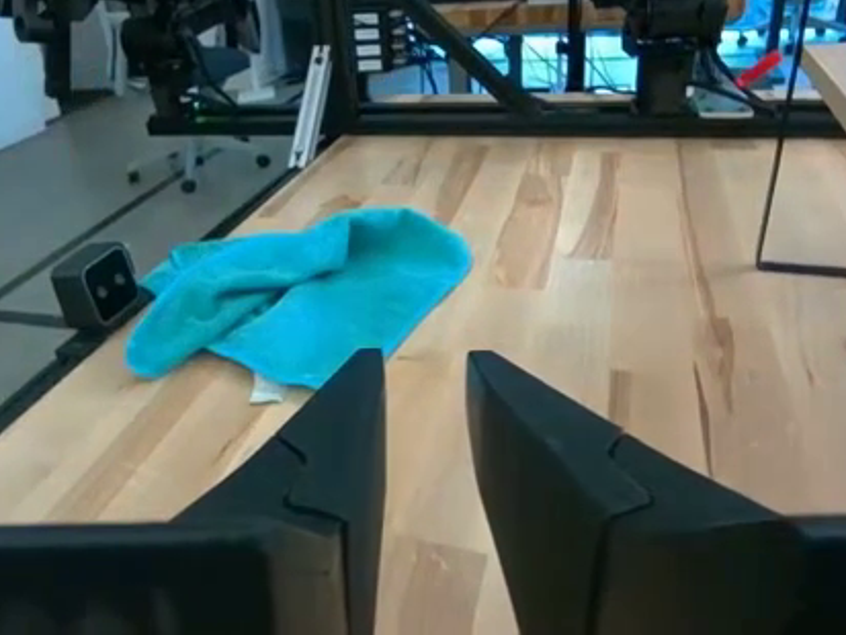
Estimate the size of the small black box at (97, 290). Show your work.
True size ≈ 5.6 cm
Opposite edges: (83, 246), (109, 325)
Size in the image = sqrt((109 - 83)^2 + (325 - 246)^2) = 83 px
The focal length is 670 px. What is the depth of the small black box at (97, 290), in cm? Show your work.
Distance = focal length * true size / size in the image = 670 * 5.6 / 83 = 45.2 cm
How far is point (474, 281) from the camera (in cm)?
47.0
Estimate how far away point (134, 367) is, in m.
0.392
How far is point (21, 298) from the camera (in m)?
2.352
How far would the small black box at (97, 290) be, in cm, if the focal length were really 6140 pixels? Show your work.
Distance = focal length * true size / size in the image = 6140 * 5.6 / 83 = 414.3 cm
